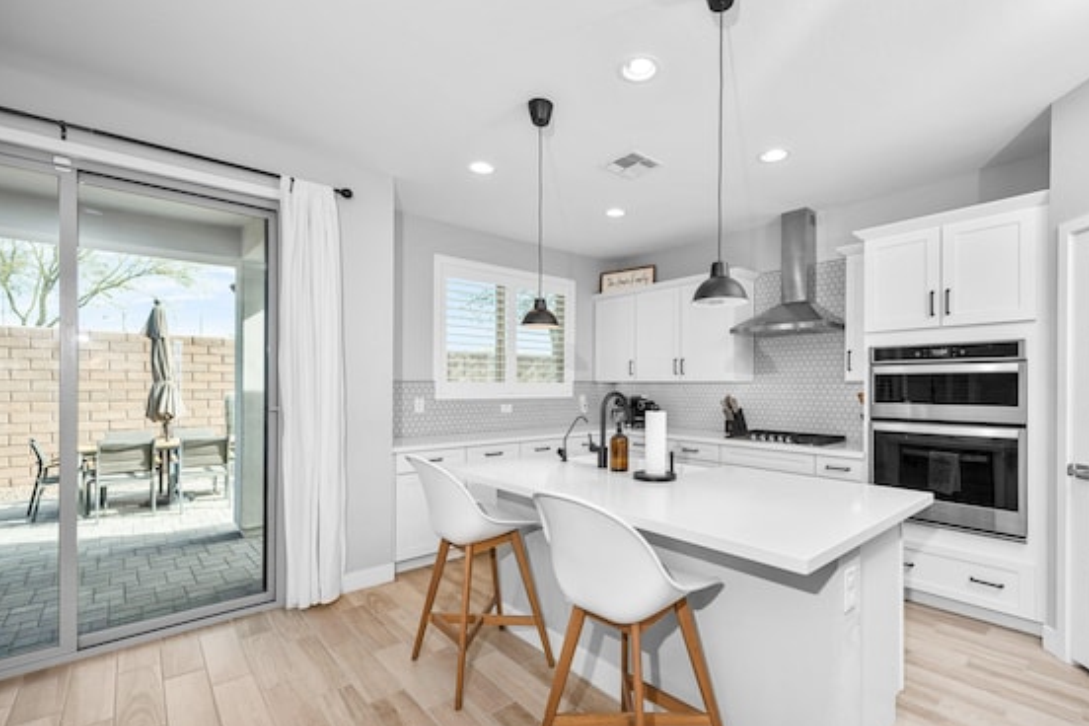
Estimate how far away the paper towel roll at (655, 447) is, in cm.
221.1
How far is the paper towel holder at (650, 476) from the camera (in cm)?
219.9
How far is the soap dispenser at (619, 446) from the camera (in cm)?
245.5
